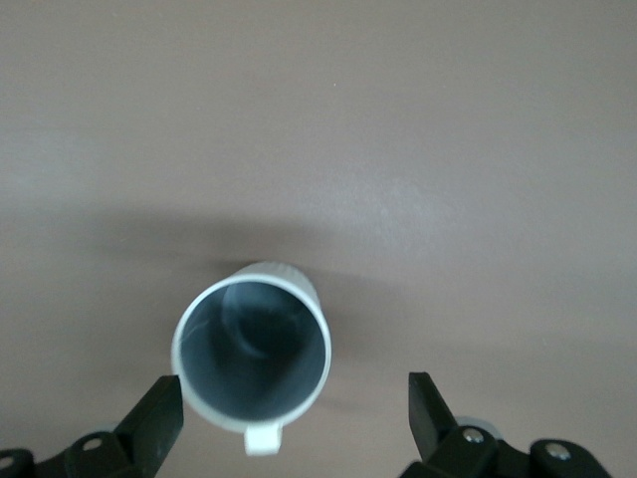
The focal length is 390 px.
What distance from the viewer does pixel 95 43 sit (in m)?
0.28

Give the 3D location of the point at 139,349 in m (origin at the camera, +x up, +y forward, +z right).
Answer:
(-0.083, 0.292, -0.138)

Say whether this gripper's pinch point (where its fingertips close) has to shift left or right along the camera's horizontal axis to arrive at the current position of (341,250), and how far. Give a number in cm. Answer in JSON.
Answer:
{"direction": "right", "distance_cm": 2.7}

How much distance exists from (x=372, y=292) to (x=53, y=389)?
0.26 m

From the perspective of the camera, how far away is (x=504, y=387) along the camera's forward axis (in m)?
0.30

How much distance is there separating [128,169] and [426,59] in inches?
9.31

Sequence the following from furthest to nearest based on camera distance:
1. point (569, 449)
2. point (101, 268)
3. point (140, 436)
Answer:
point (101, 268) > point (140, 436) > point (569, 449)

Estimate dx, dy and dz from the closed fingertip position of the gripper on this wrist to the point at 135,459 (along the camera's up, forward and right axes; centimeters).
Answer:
(-0.5, -5.1, -4.4)

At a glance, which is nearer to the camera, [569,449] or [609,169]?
[569,449]

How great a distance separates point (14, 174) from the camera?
0.927ft

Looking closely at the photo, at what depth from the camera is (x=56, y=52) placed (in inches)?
10.95

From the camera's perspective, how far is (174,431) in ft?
0.47

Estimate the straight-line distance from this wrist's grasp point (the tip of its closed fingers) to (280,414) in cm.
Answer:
5.8

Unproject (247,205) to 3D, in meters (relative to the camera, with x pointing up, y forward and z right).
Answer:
(0.026, 0.289, -0.055)

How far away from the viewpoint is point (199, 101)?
28.3cm

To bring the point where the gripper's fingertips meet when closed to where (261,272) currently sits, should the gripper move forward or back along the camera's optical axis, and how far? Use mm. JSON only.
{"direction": "forward", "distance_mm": 60}

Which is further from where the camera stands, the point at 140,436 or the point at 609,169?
the point at 609,169

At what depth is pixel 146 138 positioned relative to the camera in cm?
28.4

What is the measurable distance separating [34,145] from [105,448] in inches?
10.55

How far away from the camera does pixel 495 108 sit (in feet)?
0.95

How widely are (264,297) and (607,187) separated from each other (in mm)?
278

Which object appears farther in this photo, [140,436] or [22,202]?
[22,202]

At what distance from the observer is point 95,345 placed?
0.956ft

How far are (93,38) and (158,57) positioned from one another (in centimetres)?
4.9

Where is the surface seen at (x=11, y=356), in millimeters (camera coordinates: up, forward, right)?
(-88, 290, -235)

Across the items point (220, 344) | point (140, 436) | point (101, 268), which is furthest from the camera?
point (101, 268)

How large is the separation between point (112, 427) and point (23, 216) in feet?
0.57
